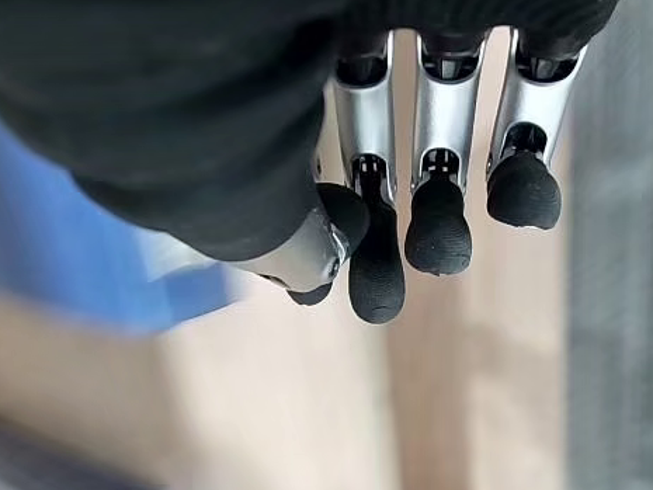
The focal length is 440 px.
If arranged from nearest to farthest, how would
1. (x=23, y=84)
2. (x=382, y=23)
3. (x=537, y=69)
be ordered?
(x=23, y=84), (x=382, y=23), (x=537, y=69)

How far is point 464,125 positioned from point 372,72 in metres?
0.04

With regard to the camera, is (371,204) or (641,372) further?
(641,372)

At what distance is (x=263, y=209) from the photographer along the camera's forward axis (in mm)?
69

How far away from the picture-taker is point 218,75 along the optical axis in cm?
4.8

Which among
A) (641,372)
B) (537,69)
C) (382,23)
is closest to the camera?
(382,23)

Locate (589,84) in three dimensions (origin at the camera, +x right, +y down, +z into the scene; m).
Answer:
(0.334, -0.204, 0.548)

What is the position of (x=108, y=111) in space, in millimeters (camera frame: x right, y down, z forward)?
(-22, -13, 46)

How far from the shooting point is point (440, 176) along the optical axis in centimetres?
13.9

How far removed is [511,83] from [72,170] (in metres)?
0.11

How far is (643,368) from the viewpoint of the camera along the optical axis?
0.59 meters

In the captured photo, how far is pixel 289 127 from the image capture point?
61 mm

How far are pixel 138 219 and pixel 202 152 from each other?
1.7cm

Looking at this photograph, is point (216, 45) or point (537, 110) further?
point (537, 110)

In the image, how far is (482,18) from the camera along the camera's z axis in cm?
7.4

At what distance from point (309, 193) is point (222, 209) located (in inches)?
0.84

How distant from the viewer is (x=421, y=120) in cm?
13.5

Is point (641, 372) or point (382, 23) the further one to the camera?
point (641, 372)

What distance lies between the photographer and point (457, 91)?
0.411 feet

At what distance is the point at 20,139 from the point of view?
0.05m

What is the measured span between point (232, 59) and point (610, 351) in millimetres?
720

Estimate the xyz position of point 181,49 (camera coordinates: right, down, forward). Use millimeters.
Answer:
(-14, -19, 44)

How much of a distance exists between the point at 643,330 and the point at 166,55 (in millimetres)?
711
